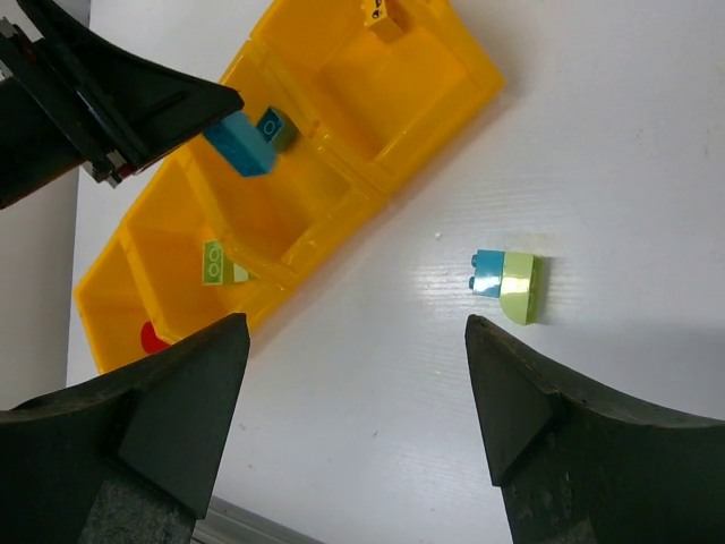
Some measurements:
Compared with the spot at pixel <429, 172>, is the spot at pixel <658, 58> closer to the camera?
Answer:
yes
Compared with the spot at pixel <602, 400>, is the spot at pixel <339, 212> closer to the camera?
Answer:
no
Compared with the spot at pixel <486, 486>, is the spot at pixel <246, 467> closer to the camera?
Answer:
no
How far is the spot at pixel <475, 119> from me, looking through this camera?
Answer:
The depth is 348 mm.
